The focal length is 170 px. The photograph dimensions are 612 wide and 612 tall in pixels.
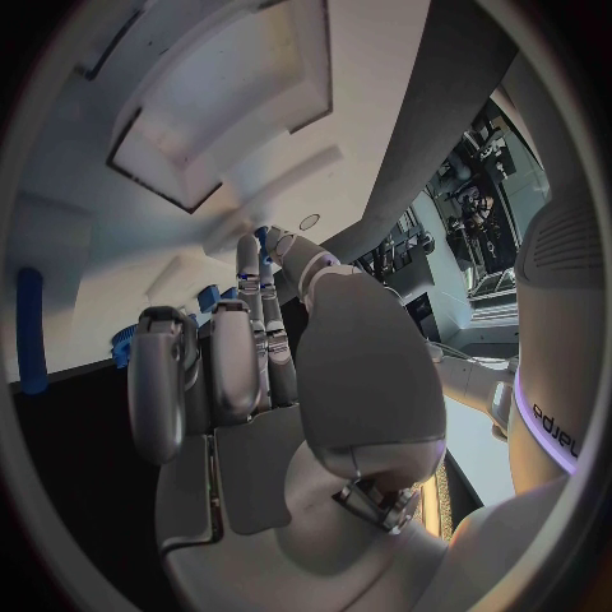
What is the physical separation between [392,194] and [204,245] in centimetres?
25.4

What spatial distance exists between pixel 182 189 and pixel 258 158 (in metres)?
0.04

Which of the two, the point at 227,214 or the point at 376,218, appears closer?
the point at 227,214

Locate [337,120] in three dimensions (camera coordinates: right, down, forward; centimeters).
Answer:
(2.0, -8.3, 7.3)

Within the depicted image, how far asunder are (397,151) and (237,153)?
156 mm

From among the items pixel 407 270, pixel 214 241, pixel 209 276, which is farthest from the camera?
pixel 407 270

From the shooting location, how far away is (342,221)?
0.21 meters

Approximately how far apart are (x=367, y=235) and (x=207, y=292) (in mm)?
362

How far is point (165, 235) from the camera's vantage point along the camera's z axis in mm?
80

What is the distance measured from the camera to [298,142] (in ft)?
0.25

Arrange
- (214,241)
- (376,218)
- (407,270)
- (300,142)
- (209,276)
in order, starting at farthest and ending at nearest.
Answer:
(407,270) > (376,218) > (209,276) > (214,241) > (300,142)

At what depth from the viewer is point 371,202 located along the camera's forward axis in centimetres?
21.4

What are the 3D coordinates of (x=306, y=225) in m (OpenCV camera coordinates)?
(0.005, -0.064, 0.163)

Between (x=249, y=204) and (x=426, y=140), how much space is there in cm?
18.7

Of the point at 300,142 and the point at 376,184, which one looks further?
the point at 376,184

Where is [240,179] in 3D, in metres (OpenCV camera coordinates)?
(-0.034, -0.056, 0.081)

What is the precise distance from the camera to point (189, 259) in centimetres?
11.2

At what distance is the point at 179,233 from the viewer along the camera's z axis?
87 mm

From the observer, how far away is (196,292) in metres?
0.15

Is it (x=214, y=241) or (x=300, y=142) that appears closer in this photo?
(x=300, y=142)

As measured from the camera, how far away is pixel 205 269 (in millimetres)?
134

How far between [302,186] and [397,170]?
0.14 m

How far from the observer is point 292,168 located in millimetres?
93
